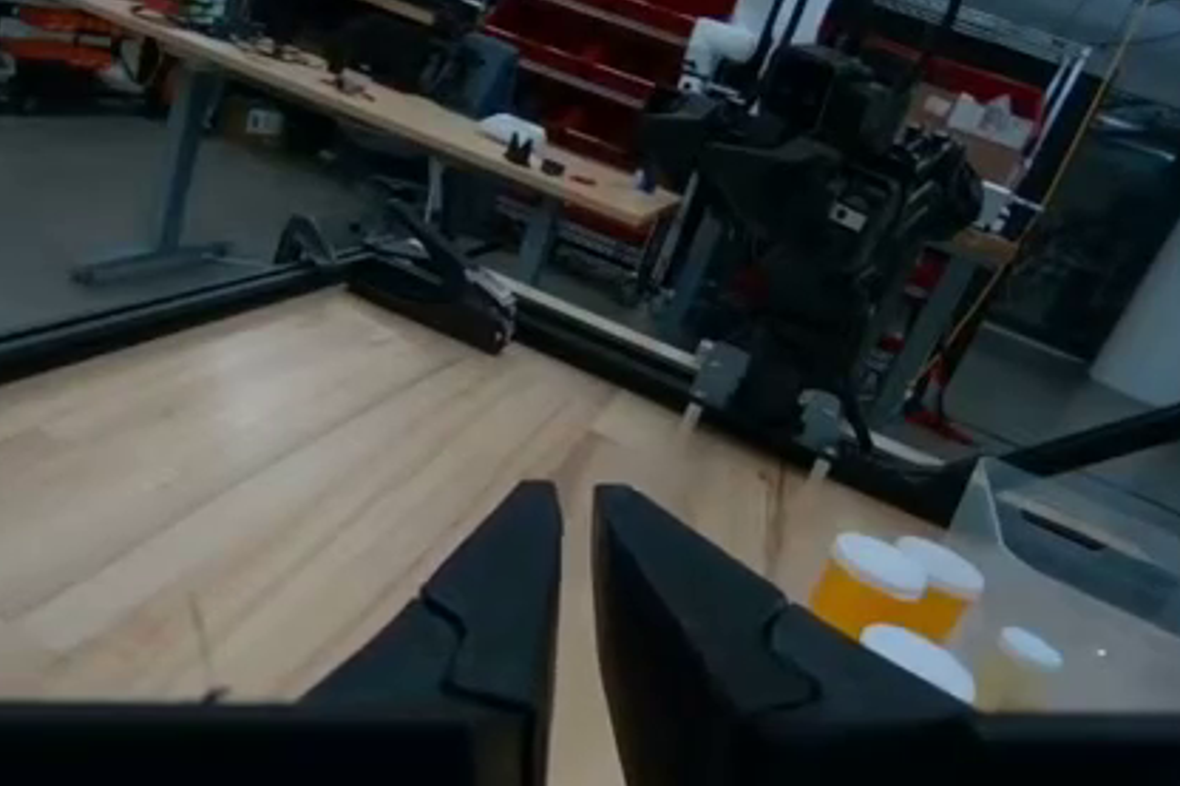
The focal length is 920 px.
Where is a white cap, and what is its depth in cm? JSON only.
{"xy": [872, 560], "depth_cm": 44.6}
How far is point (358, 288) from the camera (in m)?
0.771
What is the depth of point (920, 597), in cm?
43.8
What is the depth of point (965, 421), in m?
3.508
